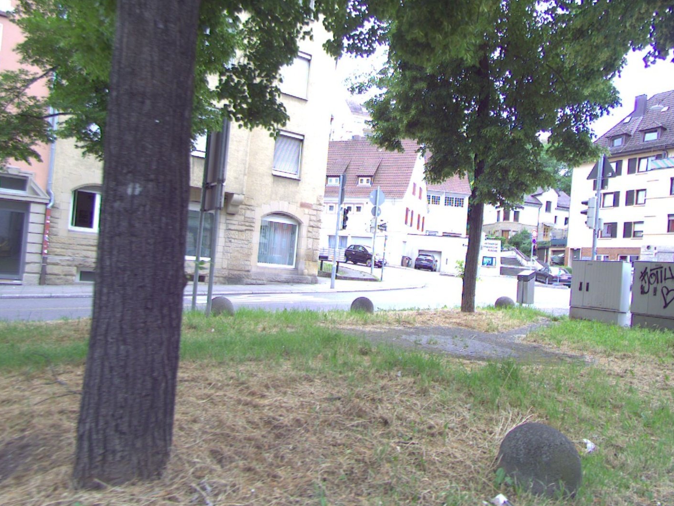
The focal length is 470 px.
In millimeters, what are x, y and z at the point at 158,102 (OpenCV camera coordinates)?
(-925, -745, 2435)

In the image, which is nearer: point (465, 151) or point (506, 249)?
point (465, 151)

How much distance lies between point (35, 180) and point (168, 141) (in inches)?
591

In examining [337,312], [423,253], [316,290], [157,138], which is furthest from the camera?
[423,253]

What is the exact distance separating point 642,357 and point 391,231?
39.2 metres

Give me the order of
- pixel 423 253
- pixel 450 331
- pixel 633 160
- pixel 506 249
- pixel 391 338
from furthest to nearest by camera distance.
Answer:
1. pixel 506 249
2. pixel 633 160
3. pixel 423 253
4. pixel 450 331
5. pixel 391 338

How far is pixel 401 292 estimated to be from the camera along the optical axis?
1627 centimetres

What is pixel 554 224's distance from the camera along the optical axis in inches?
2768

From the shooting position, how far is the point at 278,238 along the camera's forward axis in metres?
19.9

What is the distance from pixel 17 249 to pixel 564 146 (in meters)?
15.7

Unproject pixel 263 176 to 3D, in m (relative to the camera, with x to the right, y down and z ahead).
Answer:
(-2.94, -2.91, 18.76)

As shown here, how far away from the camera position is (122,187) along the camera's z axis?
2.33 m

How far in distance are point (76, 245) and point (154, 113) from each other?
1517cm

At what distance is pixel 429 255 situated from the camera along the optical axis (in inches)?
1660

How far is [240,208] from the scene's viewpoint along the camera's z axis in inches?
720

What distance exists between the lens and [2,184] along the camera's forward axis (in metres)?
14.6

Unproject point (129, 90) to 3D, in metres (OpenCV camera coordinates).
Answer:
(-1.05, -0.78, 2.36)

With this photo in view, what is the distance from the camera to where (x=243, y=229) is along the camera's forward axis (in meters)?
18.4

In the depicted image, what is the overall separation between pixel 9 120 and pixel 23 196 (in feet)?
33.8

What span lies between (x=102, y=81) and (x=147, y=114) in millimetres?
270

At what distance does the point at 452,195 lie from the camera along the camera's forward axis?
63.2 metres

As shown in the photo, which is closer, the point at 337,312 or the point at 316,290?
the point at 337,312

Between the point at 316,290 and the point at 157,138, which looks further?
the point at 316,290
